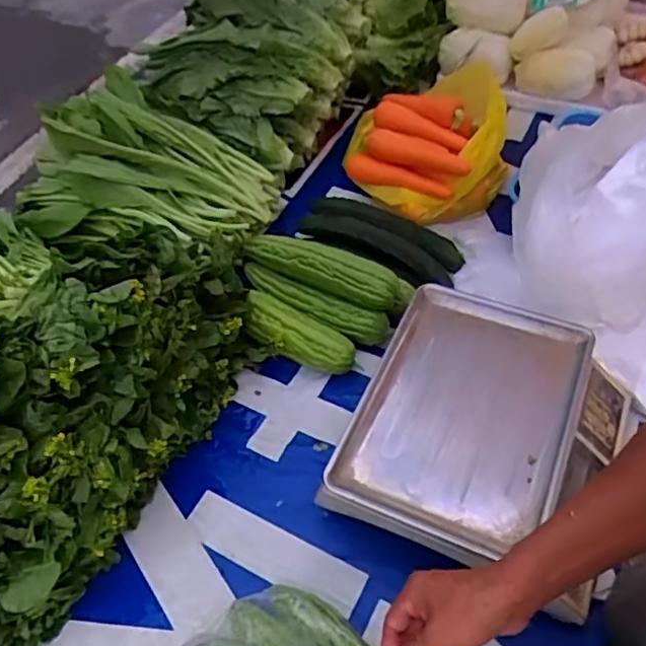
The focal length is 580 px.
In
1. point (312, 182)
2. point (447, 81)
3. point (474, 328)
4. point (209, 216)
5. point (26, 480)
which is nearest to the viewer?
point (26, 480)

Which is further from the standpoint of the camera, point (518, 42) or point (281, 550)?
point (518, 42)

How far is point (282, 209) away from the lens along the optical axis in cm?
117.8

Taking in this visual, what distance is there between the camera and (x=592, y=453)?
69.8cm

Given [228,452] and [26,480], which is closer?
[26,480]

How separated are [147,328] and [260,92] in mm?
604

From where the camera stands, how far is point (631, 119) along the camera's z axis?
0.880 metres

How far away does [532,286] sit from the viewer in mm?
801

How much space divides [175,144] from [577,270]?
688 mm

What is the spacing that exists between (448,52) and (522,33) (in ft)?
0.517

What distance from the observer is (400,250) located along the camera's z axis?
0.966m

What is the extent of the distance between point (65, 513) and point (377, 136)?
0.839 metres

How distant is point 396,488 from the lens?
0.642m

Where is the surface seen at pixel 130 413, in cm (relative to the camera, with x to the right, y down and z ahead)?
(-22.4, 10.5, 67.3)

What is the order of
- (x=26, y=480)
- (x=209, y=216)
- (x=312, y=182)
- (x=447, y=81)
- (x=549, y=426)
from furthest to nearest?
(x=312, y=182) > (x=447, y=81) > (x=209, y=216) > (x=549, y=426) > (x=26, y=480)

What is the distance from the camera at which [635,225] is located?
2.726 feet

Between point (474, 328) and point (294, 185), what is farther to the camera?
point (294, 185)

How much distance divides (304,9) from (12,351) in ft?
2.671

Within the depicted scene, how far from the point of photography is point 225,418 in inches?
33.40

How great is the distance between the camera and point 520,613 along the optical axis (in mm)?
426

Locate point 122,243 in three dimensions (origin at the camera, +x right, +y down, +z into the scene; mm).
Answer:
(-241, -95, 703)

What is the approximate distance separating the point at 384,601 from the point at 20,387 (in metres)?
0.474

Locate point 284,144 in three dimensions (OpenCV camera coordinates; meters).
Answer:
(-0.074, -0.345, 1.129)
